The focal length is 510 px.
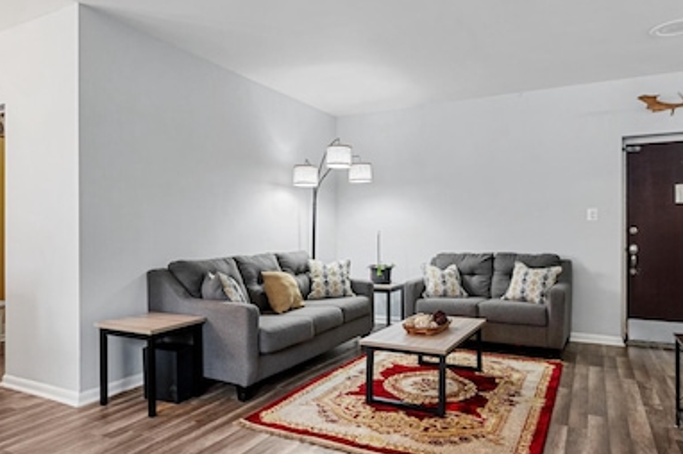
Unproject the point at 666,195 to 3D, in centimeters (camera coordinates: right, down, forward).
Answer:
(309, -30, 495)

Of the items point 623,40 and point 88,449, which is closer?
point 88,449

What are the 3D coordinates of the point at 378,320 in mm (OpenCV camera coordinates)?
(435, 1125, 6151)

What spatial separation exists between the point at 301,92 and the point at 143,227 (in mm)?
2401

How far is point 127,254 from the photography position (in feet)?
11.9

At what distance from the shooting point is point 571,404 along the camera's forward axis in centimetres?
330

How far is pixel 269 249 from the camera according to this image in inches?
206

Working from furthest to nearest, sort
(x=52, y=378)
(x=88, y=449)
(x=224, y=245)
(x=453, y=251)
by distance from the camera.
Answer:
1. (x=453, y=251)
2. (x=224, y=245)
3. (x=52, y=378)
4. (x=88, y=449)

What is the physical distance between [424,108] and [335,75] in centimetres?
152

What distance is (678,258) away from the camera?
16.1ft

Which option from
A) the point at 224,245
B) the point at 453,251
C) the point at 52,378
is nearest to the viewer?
the point at 52,378

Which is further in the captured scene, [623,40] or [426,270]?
[426,270]

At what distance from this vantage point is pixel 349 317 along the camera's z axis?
4.53 m

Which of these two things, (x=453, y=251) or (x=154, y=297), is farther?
(x=453, y=251)

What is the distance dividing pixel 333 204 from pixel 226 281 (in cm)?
297

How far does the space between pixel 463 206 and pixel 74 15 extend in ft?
13.4

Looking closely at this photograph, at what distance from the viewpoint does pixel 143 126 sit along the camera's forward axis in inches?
148

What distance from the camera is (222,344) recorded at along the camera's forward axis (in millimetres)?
3411

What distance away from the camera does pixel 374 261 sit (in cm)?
625

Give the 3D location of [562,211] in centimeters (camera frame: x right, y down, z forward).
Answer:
(223, -15, 523)

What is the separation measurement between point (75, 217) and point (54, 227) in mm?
253

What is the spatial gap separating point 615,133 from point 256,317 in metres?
3.90

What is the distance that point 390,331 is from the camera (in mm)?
3524
